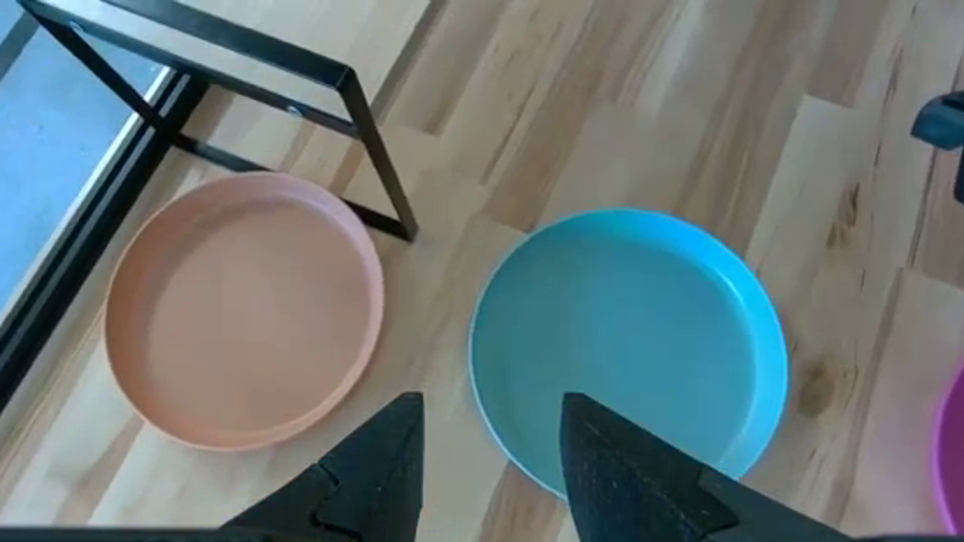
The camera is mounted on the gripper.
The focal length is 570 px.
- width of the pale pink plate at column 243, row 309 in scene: 7.3 inches
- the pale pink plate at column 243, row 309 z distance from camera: 15.2 inches
